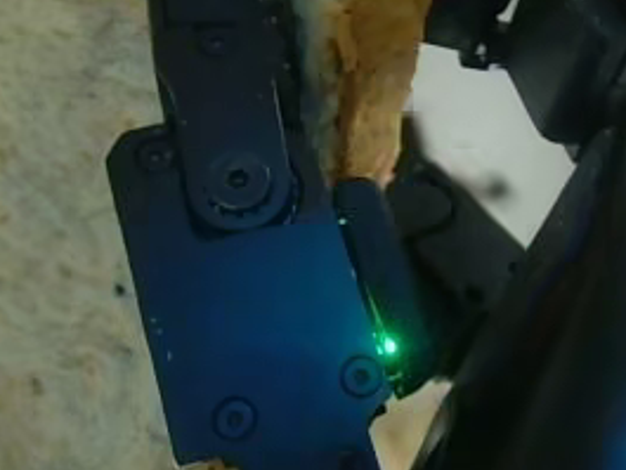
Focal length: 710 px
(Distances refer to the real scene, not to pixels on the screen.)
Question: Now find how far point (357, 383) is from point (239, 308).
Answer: 0.6 inches

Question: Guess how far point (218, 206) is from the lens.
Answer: 3.0 inches

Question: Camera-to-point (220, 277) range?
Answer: 3.0 inches

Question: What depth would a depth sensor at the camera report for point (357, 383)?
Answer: 2.8 inches

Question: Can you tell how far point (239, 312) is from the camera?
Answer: 2.9 inches

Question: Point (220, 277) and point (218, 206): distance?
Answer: 0.3 inches

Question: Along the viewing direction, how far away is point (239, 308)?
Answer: 2.9 inches

